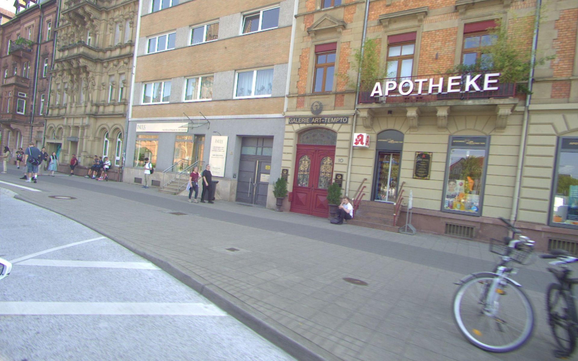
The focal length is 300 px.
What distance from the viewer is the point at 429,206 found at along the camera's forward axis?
36.7 ft

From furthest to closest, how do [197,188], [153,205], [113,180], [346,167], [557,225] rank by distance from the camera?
[113,180] > [197,188] > [346,167] > [153,205] > [557,225]

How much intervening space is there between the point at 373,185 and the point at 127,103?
18843 mm

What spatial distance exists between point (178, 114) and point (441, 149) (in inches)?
597

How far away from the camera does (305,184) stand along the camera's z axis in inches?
559

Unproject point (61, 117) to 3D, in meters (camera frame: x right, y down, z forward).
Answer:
(-19.95, -5.99, 25.93)

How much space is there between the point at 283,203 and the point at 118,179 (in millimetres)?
14126

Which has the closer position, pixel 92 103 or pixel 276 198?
pixel 276 198

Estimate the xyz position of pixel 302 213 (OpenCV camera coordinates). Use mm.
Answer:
(560, 1130, 14152)

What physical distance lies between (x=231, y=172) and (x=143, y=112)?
30.2ft

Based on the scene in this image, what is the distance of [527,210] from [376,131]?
5.75 meters

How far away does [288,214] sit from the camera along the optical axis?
44.8ft

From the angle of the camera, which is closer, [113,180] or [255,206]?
[255,206]

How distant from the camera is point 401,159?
11.9 metres

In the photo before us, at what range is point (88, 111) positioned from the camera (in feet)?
78.3

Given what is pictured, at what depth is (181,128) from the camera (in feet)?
60.9

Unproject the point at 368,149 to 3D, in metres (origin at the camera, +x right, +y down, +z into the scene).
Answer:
(3.26, -1.58, 12.43)

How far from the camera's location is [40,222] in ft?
21.4

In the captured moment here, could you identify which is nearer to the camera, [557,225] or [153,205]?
[557,225]

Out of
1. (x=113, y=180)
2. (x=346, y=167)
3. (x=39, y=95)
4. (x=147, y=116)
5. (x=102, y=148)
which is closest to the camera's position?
(x=346, y=167)

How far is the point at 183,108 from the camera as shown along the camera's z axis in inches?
731

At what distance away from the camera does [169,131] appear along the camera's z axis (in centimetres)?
1910

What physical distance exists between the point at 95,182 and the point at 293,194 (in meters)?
14.1
